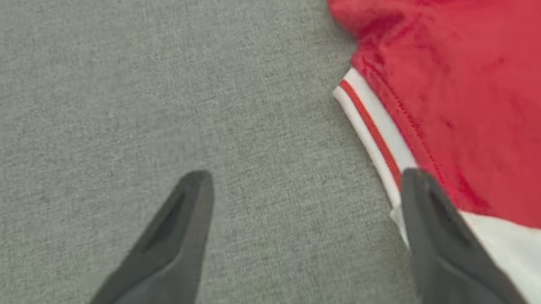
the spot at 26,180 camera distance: 207 mm
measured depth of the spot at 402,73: 192 mm
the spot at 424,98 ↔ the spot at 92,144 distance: 140 mm
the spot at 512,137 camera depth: 181 mm
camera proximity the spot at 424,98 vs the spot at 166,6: the spot at 424,98
